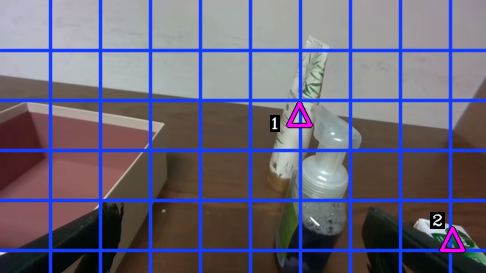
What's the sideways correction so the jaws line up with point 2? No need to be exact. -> Right by 9 inches.
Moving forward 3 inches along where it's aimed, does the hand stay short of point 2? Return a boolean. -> True
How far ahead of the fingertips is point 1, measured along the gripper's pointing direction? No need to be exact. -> 8 inches.
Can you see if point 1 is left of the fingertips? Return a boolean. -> False
